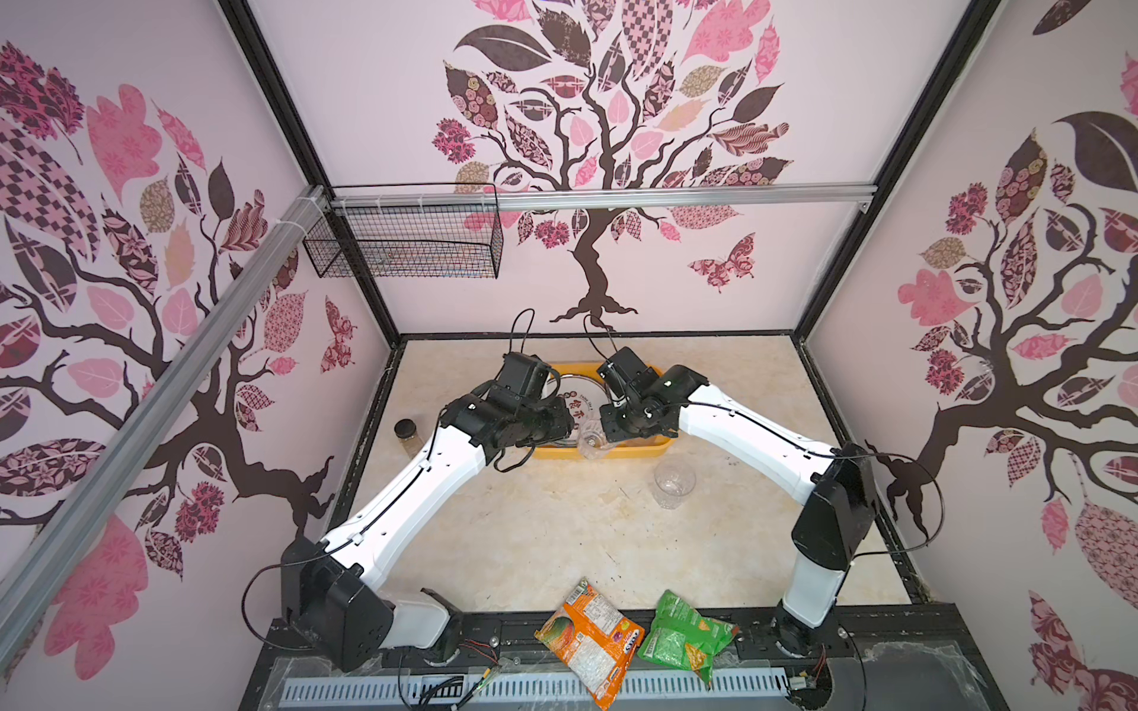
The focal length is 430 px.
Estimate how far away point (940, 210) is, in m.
0.778
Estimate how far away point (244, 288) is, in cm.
69.5
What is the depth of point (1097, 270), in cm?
55.7
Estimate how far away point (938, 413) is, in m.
0.814
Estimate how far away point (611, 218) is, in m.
1.012
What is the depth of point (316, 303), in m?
0.871
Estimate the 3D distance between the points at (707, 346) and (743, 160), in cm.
48.3
